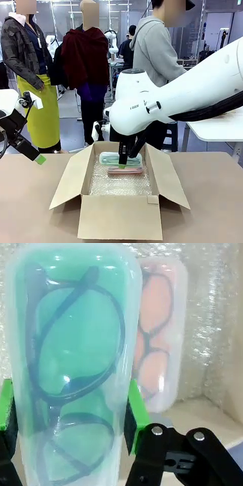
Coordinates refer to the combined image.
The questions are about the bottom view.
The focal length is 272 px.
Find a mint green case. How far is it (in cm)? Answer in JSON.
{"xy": [70, 334], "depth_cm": 11.2}
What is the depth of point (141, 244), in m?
0.248
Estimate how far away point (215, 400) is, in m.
0.305
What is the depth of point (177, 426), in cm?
28.1
